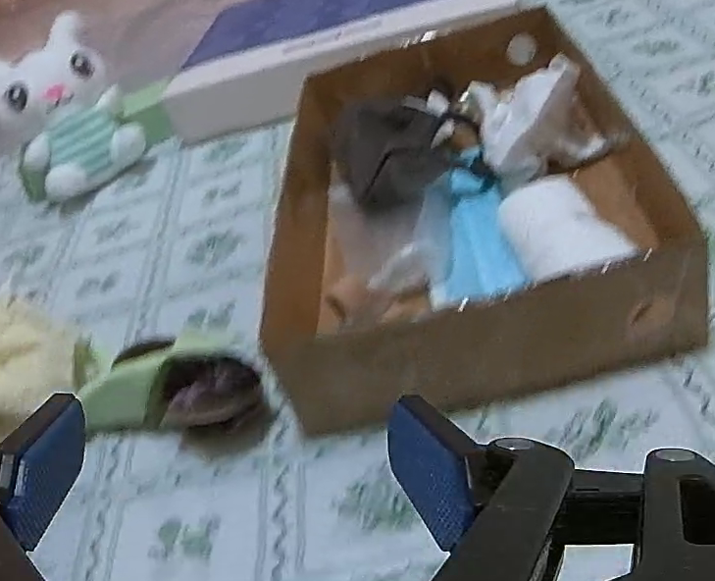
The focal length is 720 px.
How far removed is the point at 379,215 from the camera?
19.31 inches

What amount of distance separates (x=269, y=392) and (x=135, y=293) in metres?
0.174

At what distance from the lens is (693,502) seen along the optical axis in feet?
0.272

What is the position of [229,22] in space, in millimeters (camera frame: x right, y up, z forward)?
(-146, 319, 826)

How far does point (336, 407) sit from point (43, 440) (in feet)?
0.862

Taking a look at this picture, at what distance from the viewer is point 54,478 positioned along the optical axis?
0.105 meters

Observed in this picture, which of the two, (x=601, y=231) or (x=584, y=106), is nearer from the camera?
(x=601, y=231)

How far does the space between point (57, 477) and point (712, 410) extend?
0.289 metres

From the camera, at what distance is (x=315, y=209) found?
0.500 m

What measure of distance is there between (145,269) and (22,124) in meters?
0.246

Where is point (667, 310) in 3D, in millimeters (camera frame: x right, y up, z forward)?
(145, -11, 320)

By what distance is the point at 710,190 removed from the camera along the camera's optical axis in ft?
1.382

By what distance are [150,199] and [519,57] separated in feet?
1.153

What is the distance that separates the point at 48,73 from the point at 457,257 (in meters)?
0.463

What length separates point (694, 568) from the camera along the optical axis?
0.067 meters

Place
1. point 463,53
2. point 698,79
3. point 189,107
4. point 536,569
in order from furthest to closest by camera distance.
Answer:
point 189,107 → point 463,53 → point 698,79 → point 536,569

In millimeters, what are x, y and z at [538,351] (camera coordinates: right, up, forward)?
(85, -29, 335)

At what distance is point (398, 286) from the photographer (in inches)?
16.91

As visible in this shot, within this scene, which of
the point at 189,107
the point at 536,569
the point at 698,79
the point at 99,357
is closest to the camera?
the point at 536,569

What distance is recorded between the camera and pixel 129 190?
67.9cm

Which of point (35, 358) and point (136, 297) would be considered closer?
point (35, 358)

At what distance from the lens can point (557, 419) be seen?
1.091ft

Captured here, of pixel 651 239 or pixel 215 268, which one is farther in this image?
pixel 215 268
